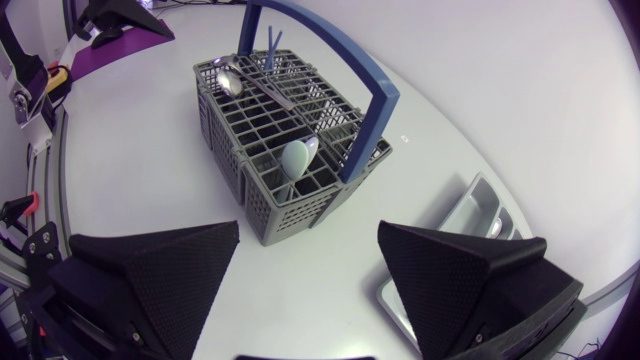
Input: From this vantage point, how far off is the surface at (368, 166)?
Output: 20.8 centimetres
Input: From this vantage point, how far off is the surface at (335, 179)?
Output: 19.0 centimetres
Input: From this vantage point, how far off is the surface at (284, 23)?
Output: 67.9 centimetres
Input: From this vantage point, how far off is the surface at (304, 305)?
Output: 22.8 centimetres
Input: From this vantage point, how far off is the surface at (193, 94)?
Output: 37.1 centimetres
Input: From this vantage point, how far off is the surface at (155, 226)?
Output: 22.8 centimetres
